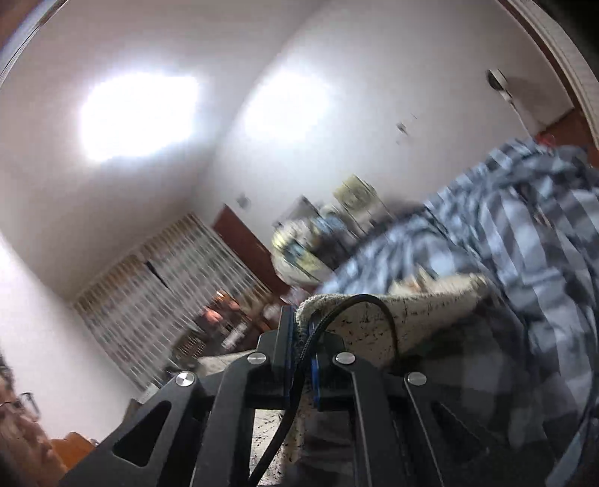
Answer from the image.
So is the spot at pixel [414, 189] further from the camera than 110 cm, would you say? yes
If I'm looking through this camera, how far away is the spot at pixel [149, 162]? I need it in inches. about 88.6 in
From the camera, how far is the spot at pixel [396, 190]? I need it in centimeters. about 244.7 cm
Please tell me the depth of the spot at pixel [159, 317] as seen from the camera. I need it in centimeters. about 294.0 cm
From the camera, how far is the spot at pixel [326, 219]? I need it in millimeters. about 2398 mm
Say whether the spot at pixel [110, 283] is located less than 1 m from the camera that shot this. no
